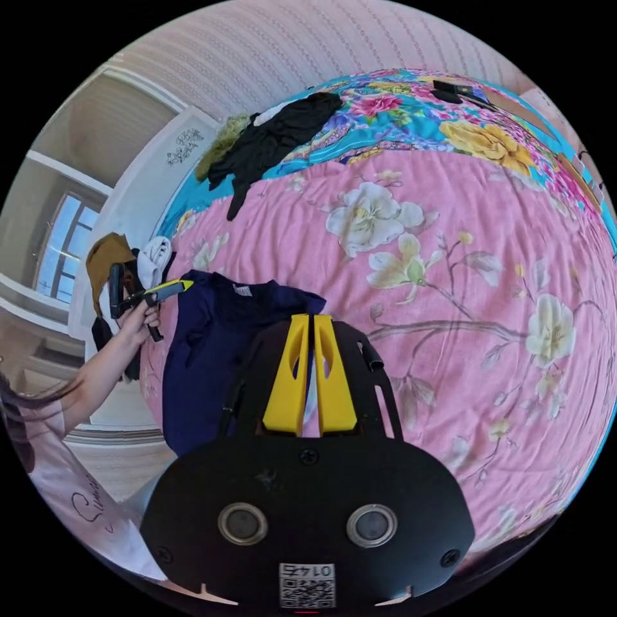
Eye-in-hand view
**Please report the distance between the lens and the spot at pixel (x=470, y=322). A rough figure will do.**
~14 cm

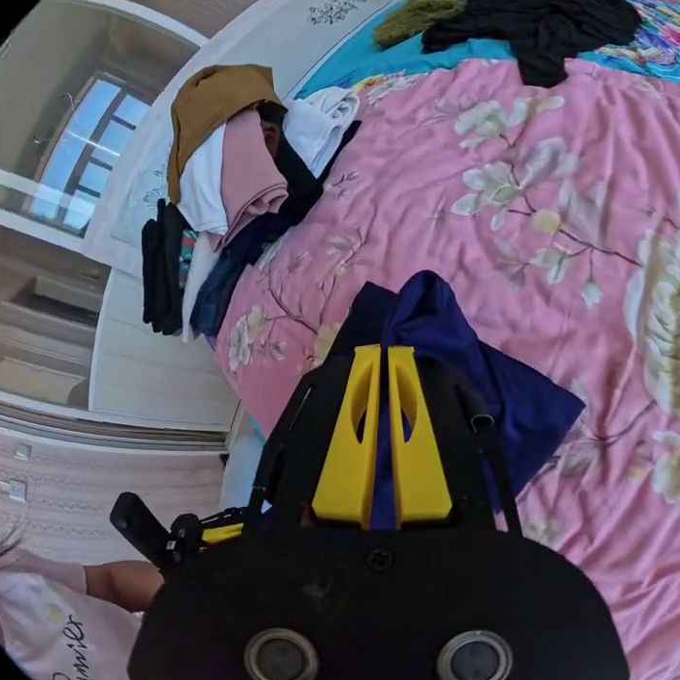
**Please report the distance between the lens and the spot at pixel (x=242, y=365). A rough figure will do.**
~57 cm

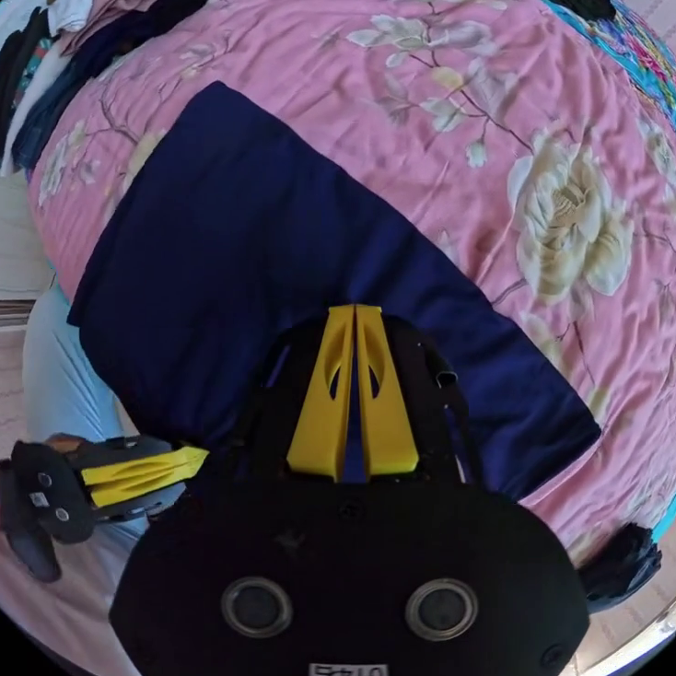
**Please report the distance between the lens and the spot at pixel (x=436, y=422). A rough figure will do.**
~7 cm

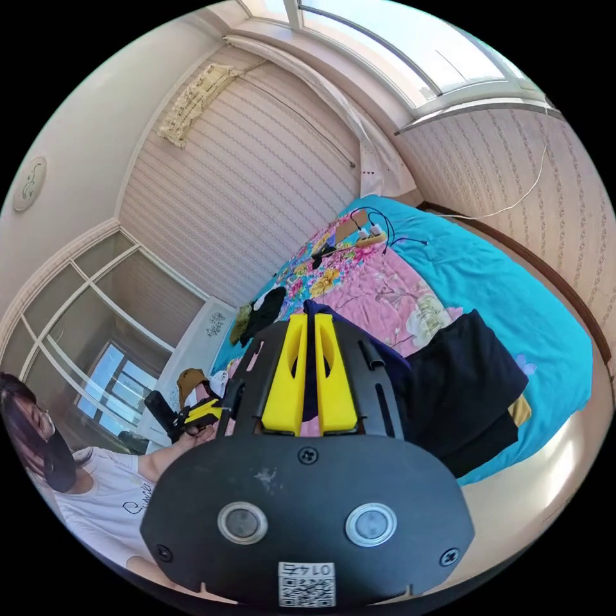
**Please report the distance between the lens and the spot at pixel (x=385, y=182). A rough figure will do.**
~133 cm

